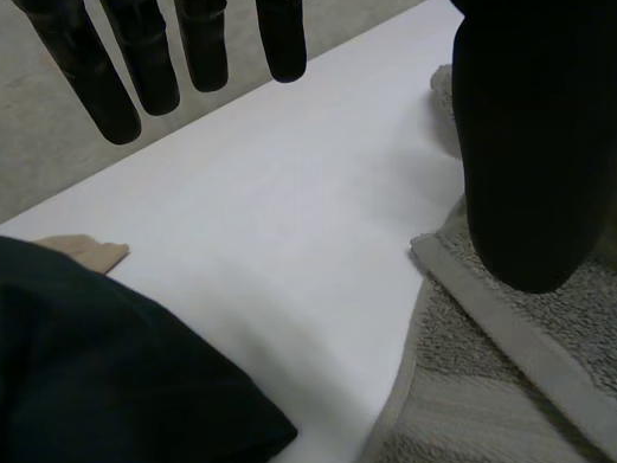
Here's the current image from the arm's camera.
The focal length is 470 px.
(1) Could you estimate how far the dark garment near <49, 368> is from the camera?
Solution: Around 0.217 m.
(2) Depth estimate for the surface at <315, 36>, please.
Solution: Around 0.757 m.
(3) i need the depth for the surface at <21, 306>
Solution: Around 0.220 m.
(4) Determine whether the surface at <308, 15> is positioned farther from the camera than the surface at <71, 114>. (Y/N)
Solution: Y.
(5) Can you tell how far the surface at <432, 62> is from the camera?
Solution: Around 0.561 m.
